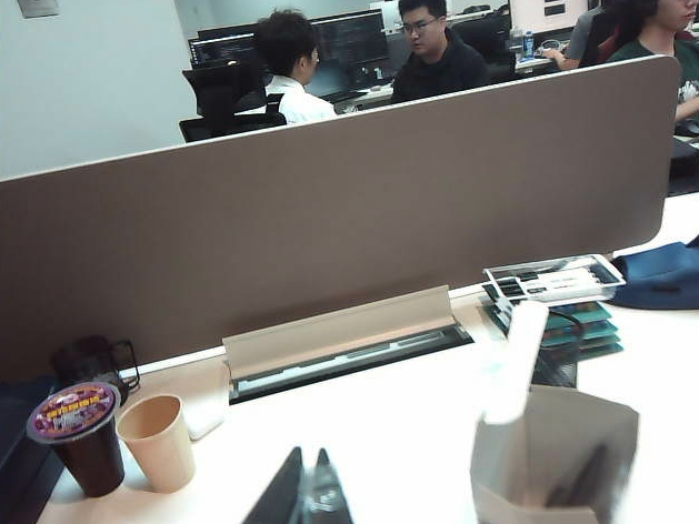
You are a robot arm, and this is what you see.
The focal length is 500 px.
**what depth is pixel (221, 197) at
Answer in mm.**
721 millimeters.

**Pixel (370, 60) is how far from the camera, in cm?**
421.3 centimeters.

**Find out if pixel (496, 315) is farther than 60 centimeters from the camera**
Yes.

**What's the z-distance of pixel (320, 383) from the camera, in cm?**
72.9 centimeters.

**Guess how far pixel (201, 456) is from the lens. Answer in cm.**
63.5 centimeters.

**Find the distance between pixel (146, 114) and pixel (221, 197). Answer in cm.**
191.3 centimeters.

